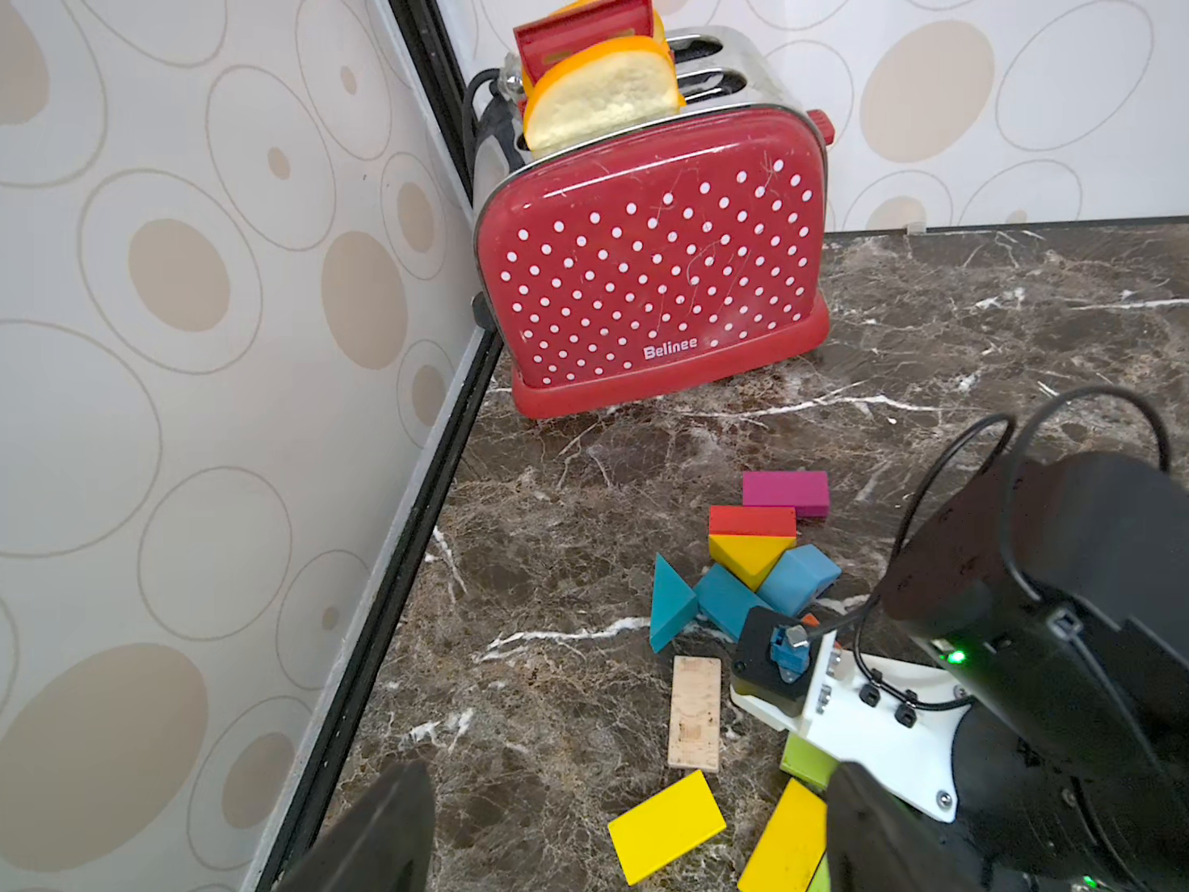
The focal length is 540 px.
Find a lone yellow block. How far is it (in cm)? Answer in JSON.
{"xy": [665, 827], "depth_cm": 29.8}
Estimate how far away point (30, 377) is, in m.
0.255
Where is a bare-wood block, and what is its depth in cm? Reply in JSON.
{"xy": [695, 713], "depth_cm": 32.6}
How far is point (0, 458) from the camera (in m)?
0.246
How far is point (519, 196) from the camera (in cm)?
34.4
